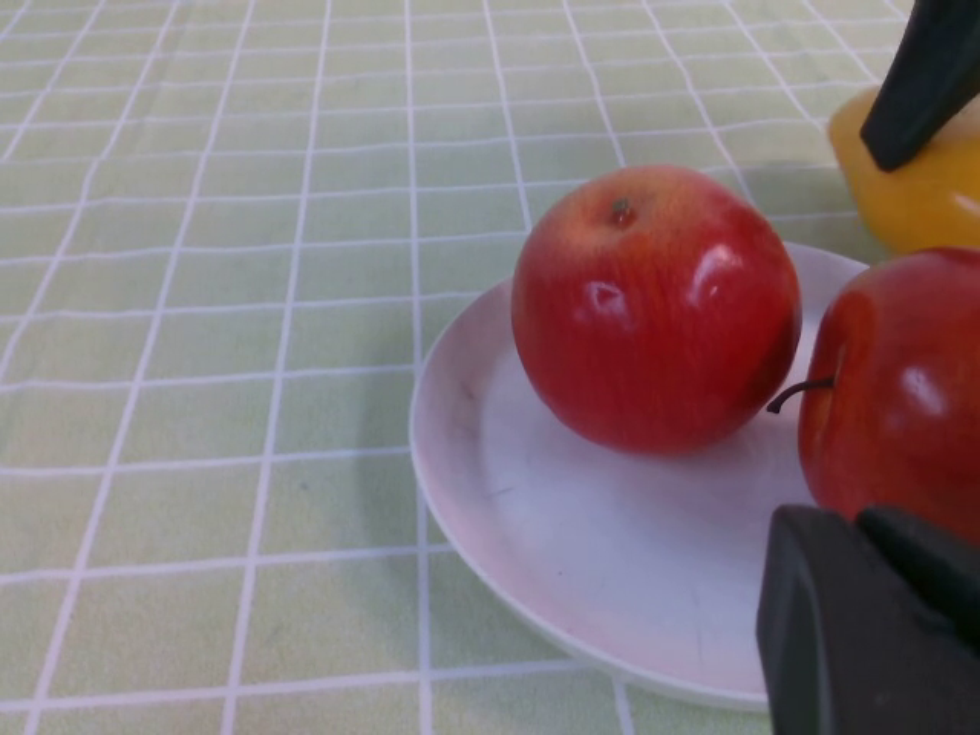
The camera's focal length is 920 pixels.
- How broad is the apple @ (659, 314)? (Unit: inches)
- 3.0 inches
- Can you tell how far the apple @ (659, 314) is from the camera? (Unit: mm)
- 227 millimeters
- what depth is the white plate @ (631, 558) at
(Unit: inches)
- 10.0 inches
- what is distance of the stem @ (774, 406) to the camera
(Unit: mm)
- 263 millimeters
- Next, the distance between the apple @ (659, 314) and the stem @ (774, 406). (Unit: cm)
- 5.8 centimeters
